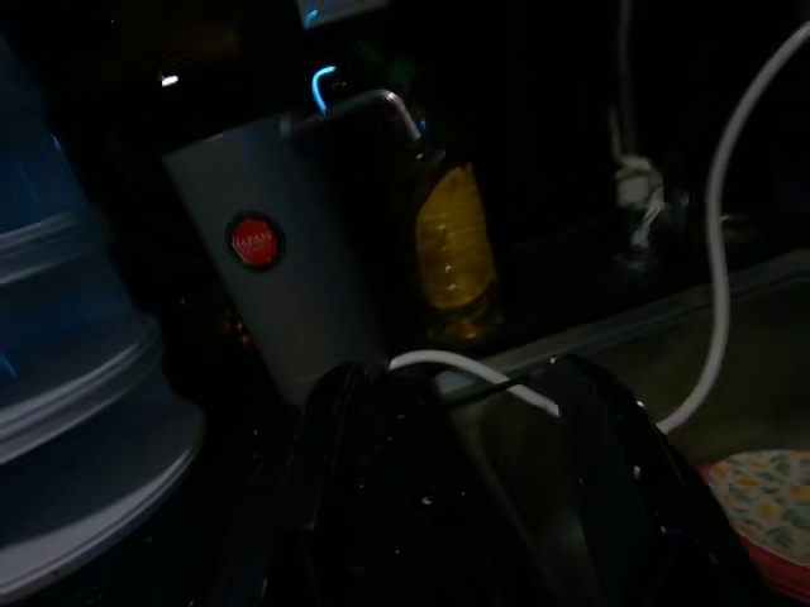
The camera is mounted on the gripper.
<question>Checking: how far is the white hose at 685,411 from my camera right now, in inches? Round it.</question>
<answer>Around 18 inches.</answer>
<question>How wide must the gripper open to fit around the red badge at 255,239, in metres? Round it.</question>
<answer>Around 0.04 metres.</answer>
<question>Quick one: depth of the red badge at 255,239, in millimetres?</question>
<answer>Around 377 millimetres.</answer>
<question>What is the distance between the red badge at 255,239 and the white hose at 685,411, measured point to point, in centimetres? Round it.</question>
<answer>Around 40 centimetres.</answer>
